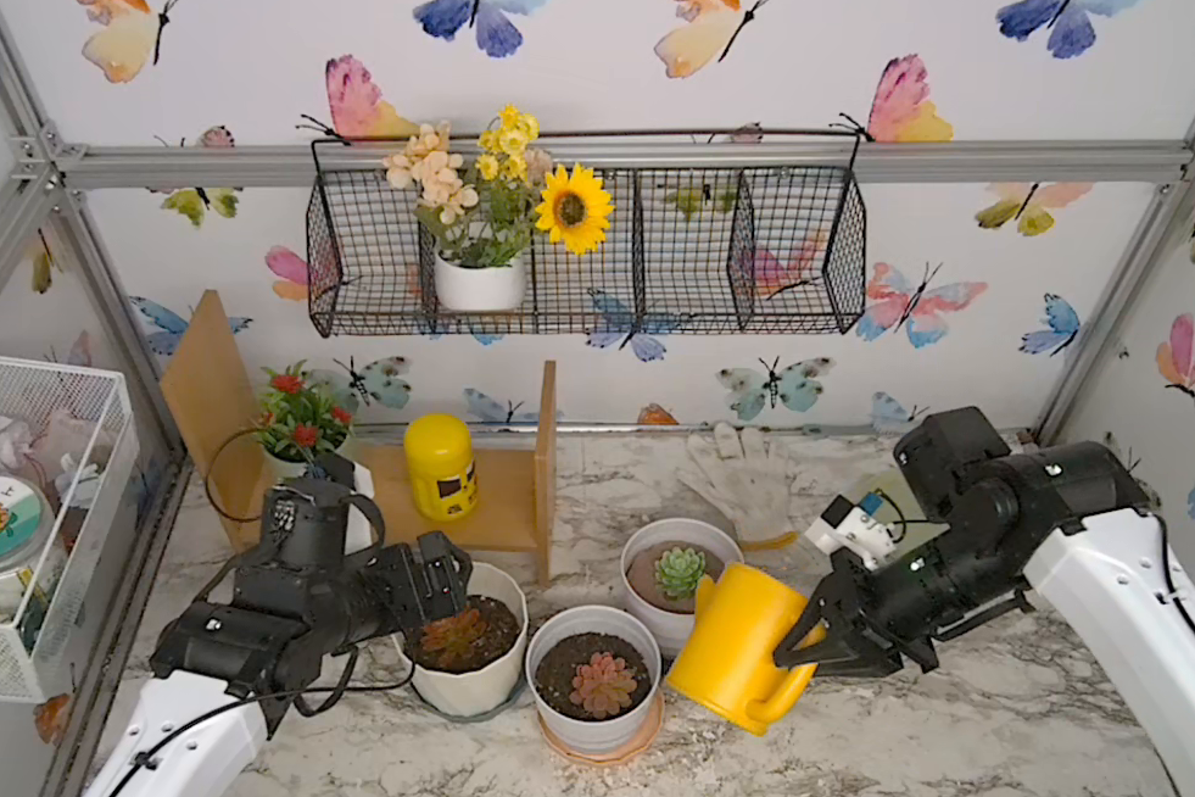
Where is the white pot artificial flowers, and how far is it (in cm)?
(484, 206), 87.7 cm
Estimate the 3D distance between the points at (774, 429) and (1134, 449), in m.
0.433
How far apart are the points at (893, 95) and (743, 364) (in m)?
0.375
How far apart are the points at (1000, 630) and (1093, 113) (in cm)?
54.9
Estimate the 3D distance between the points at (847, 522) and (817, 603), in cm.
7.3
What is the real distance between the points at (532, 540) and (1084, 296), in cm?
72.2
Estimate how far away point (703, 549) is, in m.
0.984
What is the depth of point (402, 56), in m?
0.890
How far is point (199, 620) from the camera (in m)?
0.552
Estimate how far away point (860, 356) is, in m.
1.175
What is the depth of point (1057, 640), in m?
1.036
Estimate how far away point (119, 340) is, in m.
1.101
